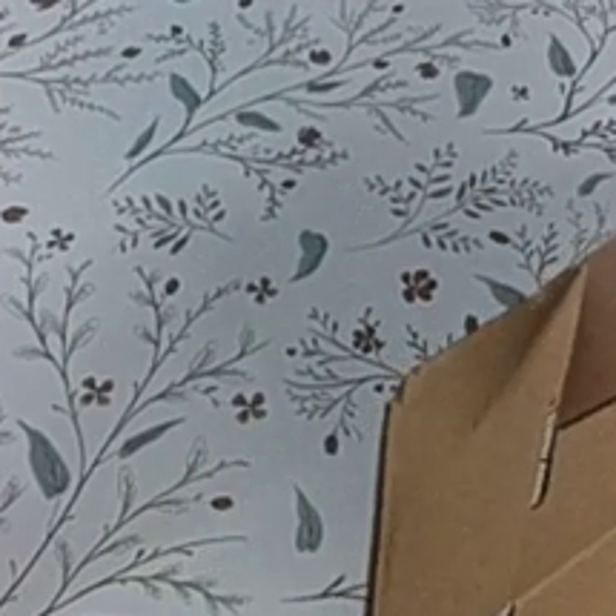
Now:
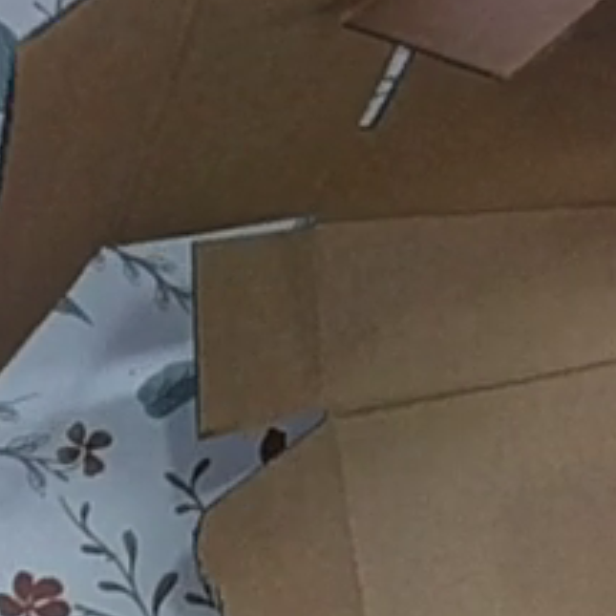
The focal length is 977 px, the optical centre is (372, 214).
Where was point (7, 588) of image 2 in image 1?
out of view
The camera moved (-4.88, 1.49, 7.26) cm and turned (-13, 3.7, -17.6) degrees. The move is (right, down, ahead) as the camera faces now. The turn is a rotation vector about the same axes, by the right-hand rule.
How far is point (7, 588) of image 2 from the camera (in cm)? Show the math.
In image 1: out of view, so can't triangulate
Depth by eye ~ 24.1 cm
